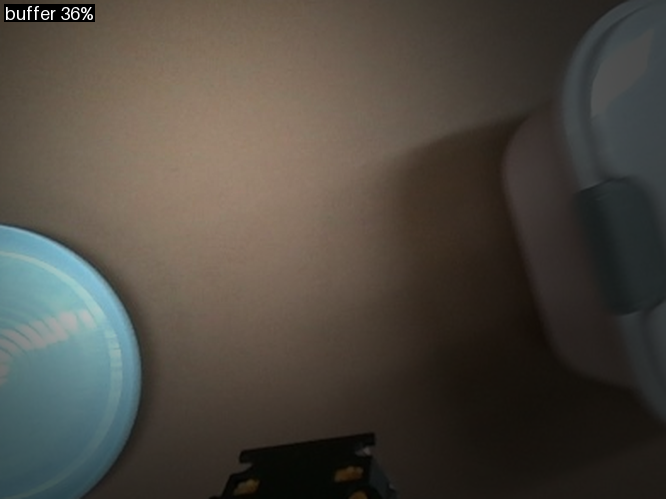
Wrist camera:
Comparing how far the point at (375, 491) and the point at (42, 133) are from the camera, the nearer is the point at (375, 491).
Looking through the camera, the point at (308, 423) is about 0.435m away.
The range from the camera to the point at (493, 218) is 0.473m.
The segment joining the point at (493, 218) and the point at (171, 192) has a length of 0.224m.
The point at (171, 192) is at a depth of 0.438m.
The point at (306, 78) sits 0.462m from the camera.
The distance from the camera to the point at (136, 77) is 0.444m.
